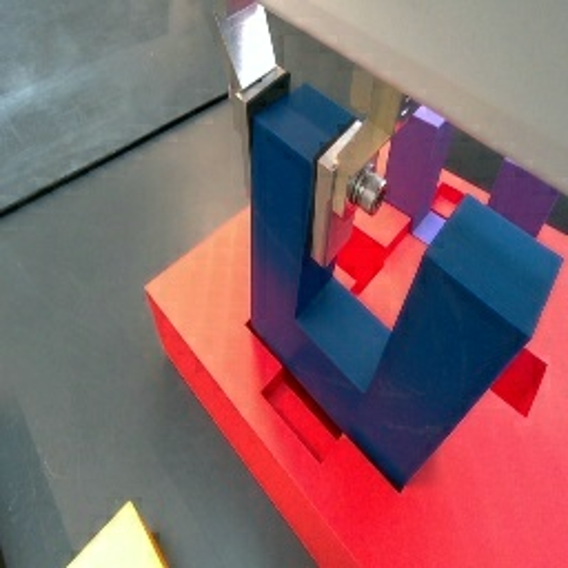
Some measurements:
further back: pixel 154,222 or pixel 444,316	Pixel 154,222.
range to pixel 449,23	0.06 m.
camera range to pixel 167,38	0.44 m.
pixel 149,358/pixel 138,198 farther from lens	Pixel 138,198.
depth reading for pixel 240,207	0.35 m.
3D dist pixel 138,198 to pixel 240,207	0.11 m.
